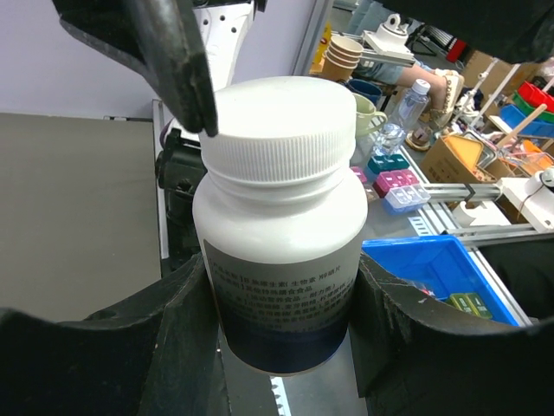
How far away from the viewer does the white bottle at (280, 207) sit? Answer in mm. 78 millimetres
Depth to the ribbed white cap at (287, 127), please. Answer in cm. 6.9 centimetres
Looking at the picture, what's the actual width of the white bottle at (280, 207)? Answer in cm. 4.5 centimetres
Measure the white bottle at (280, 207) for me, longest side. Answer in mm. 91 millimetres
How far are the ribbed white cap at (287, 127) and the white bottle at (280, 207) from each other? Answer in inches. 0.7 inches
